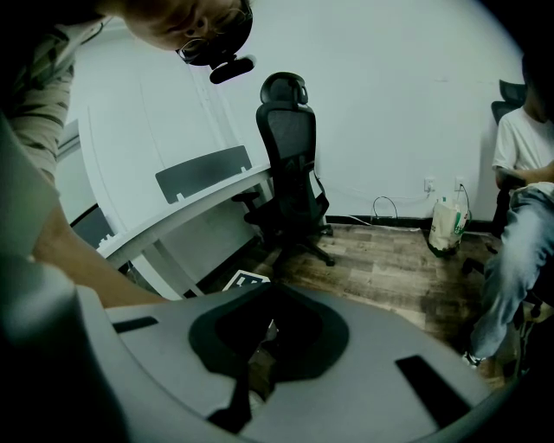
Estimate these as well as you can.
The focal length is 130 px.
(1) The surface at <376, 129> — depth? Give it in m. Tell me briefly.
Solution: The surface at <376, 129> lies at roughly 0.652 metres from the camera.
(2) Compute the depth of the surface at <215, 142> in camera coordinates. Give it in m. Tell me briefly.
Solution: Measured from the camera, the surface at <215, 142> is 1.042 metres away.
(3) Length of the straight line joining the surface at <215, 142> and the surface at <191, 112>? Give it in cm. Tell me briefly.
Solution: The surface at <215, 142> and the surface at <191, 112> sit about 36.6 centimetres from each other.
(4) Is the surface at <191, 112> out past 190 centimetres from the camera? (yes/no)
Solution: No.
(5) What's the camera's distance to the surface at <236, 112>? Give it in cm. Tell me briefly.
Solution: The range from the camera to the surface at <236, 112> is 106.2 centimetres.
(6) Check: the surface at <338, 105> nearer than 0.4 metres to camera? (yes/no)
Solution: No.
